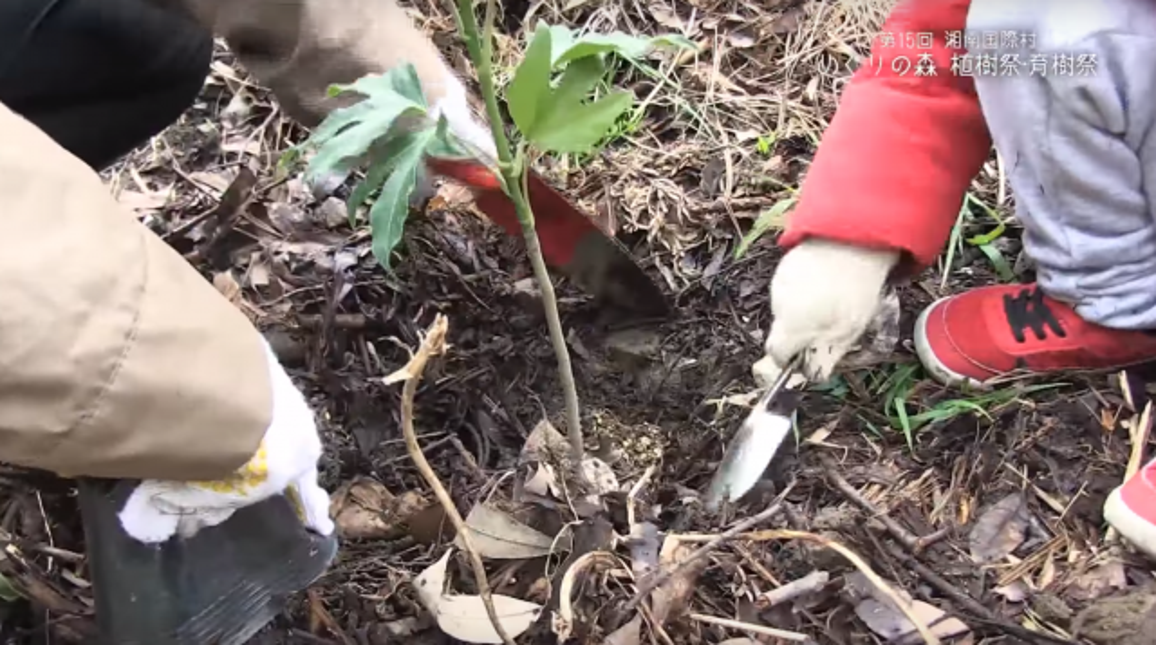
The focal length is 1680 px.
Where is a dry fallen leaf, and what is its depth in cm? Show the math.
Pixel: (503, 535)
Edges: (466, 524), (550, 550)
Span in pixels = sqrt((550 - 466)^2 + (550 - 524)^2) = 88 px
Actual span ≈ 6.1 cm
Distance from the camera = focal length * actual span / span in pixels = 1680 * 6.1 / 88 = 116.5 cm
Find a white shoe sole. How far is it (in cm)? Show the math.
Pixel: (934, 360)
Edges: (916, 318), (958, 385)
Span in pixels = sqrt((958 - 916)^2 + (385 - 318)^2) = 79 px
Actual span ≈ 6.2 cm
Distance from the camera = focal length * actual span / span in pixels = 1680 * 6.2 / 79 = 131.8 cm
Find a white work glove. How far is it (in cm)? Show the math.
Pixel: (248, 481)
Edges: (130, 535), (318, 436)
Span in pixels = sqrt((318 - 130)^2 + (535 - 436)^2) = 212 px
Actual span ≈ 13.3 cm
Distance from the camera = focal length * actual span / span in pixels = 1680 * 13.3 / 212 = 105.4 cm
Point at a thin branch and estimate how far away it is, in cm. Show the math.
Pixel: (701, 553)
Edges: (625, 607), (788, 490)
Span in pixels = sqrt((788 - 625)^2 + (607 - 490)^2) = 201 px
Actual span ≈ 13.3 cm
Distance from the camera = focal length * actual span / span in pixels = 1680 * 13.3 / 201 = 111.2 cm
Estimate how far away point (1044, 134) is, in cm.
121.3
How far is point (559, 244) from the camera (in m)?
1.317
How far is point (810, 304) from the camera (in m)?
1.226
